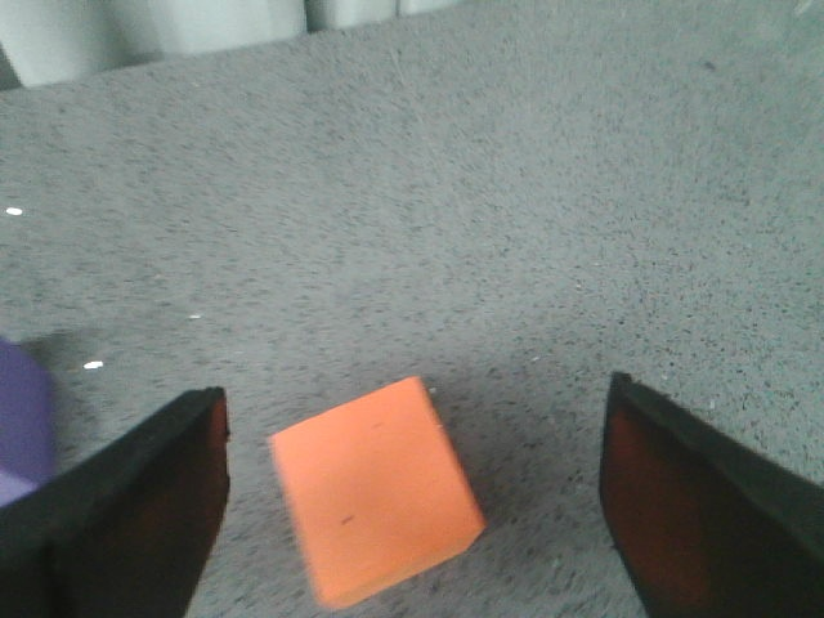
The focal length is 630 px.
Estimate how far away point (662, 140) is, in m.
0.394
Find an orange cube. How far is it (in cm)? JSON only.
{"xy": [376, 488], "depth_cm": 22.6}
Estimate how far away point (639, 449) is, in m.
0.098
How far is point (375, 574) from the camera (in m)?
0.212
